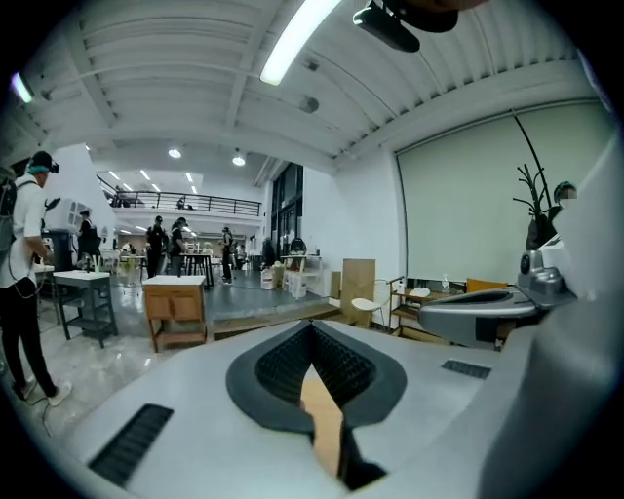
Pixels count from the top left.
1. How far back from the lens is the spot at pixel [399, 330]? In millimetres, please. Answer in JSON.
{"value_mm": 1495}
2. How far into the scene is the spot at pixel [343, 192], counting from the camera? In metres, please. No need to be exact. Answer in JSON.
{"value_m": 2.52}
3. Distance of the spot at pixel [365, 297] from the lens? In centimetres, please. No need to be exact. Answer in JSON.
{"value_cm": 201}
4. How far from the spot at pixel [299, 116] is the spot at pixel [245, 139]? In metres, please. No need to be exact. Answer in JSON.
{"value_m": 0.82}
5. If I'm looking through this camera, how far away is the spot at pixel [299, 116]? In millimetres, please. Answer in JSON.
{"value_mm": 1583}
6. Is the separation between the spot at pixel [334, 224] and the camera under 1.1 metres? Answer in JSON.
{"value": false}
